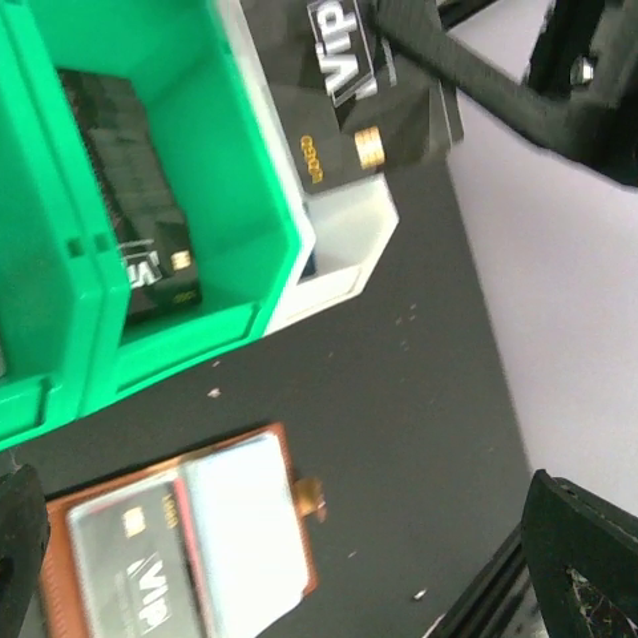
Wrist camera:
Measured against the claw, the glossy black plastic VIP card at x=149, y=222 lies left.
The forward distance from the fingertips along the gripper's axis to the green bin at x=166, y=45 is 24.1 cm.
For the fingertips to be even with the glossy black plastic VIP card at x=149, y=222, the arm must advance 20.1 cm.
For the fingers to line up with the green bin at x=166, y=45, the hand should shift 6.5 cm to the left.
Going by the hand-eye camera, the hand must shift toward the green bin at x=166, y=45 up.
